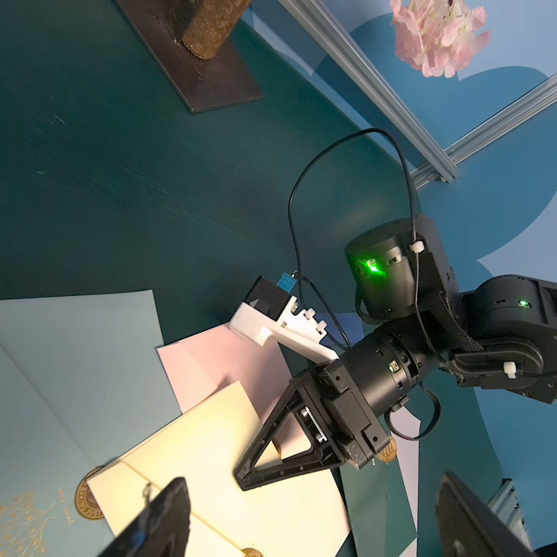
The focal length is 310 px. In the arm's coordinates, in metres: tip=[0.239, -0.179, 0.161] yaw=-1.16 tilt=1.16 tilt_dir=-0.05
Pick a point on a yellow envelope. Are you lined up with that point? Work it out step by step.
Yellow envelope: pixel (202, 449)
Going straight down, the gripper lands at: (135, 481)
Offset right in the image: about 0.040 m
Offset up in the image: about 0.020 m
Image right, in the arm's axes = (cos(yaw), sin(yaw)) = (cos(-1.16), sin(-1.16)) = (0.399, -0.917)
Image up, in the arm's axes = (-sin(yaw), cos(yaw)) = (0.917, 0.399)
Move = offset right * image right + offset up * image up = 0.040 * (0.399, -0.917) + 0.020 * (0.917, 0.399) = (0.034, -0.029) m
Goal = tip + move = (0.239, -0.179) + (0.034, -0.029) = (0.273, -0.208) m
Distance to move = sqrt(0.034^2 + (-0.029)^2) = 0.045 m
Lined up (within 0.02 m)? 0.045 >= 0.02, so no
